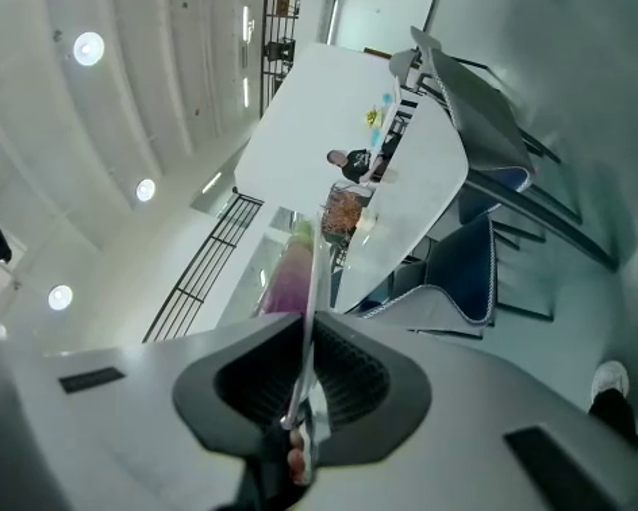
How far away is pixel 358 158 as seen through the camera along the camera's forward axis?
237.2 cm

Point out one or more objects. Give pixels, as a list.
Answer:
- eggplant (283, 275)

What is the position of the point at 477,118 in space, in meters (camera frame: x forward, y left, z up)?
(0.348, -0.388, 0.307)

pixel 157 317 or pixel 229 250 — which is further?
pixel 229 250

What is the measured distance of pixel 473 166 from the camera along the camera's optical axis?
0.396 meters

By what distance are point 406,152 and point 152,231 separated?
20.561ft

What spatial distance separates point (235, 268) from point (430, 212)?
4840 millimetres

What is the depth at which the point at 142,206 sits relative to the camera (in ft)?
15.676

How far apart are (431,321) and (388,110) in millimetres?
1613

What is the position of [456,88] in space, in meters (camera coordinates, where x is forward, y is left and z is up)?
(0.336, -0.339, 0.381)

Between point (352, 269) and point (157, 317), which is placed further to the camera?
point (157, 317)

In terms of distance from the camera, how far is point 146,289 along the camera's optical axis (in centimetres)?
405.5

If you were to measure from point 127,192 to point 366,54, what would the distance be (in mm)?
6528

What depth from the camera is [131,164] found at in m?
3.891

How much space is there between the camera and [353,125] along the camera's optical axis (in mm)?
3056

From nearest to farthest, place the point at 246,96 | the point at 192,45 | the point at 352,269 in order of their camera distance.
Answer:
the point at 352,269
the point at 192,45
the point at 246,96

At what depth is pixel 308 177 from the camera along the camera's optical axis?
437.0cm

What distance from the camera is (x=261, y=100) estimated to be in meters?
4.567
